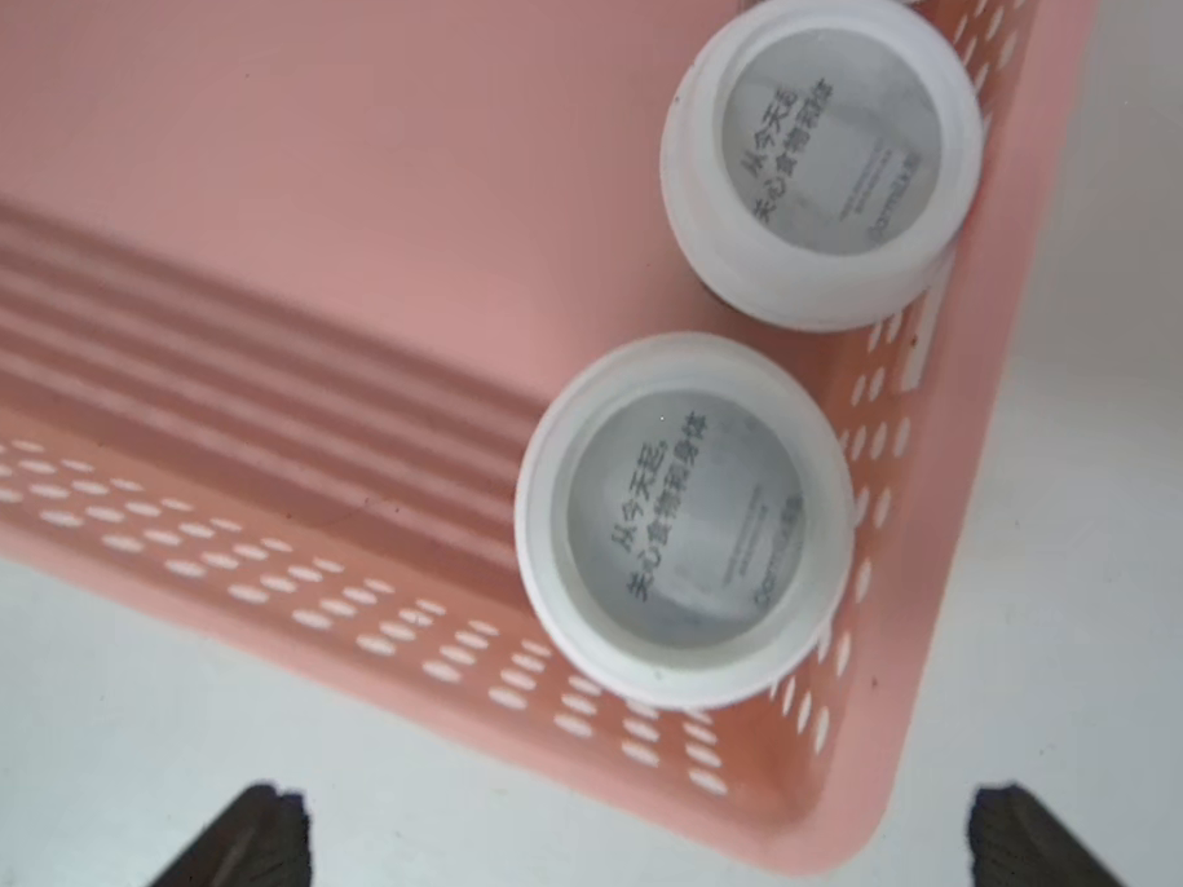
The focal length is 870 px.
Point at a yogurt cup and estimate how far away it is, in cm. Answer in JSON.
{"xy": [684, 481], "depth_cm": 18.5}
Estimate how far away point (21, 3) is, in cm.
28.2
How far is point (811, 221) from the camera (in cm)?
18.8
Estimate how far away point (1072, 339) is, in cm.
26.2
